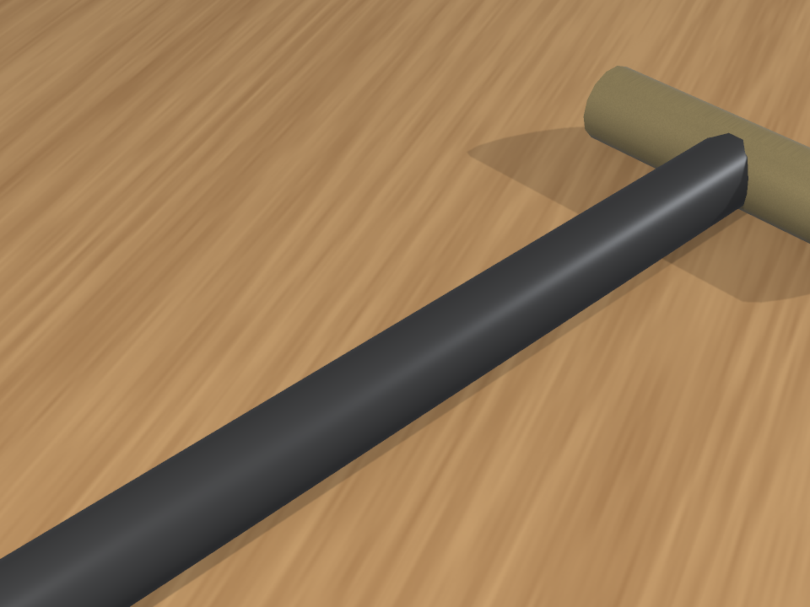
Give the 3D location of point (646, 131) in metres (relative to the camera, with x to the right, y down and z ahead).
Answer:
(0.080, -0.057, 0.452)

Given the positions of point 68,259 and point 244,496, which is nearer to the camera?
point 244,496

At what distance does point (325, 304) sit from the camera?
409mm

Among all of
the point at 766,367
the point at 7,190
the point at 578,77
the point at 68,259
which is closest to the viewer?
the point at 766,367

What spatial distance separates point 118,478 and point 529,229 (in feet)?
0.52

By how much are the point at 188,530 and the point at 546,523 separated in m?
0.09

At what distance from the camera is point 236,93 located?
0.51m

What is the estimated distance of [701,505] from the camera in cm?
34.4

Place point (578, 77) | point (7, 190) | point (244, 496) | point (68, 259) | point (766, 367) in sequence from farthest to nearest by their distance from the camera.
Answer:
point (578, 77), point (7, 190), point (68, 259), point (766, 367), point (244, 496)

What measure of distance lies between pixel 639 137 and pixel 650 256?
0.215 feet

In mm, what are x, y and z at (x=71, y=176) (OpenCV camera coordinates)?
(-114, -43, 466)

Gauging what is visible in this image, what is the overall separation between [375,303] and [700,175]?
10.7cm

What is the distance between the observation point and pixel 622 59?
1.737 feet

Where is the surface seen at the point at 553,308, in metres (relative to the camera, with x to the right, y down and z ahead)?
(0.041, 0.001, 0.380)

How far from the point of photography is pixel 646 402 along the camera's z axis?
1.227ft

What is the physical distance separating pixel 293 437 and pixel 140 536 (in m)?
0.04

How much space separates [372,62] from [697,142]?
14.4 cm

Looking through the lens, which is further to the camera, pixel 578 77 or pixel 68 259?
pixel 578 77

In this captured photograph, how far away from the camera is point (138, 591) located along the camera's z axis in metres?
0.31

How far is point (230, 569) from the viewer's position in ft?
1.08

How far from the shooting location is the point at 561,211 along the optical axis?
0.45 meters

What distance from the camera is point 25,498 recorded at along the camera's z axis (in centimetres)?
34.7

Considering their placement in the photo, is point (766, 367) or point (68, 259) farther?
point (68, 259)
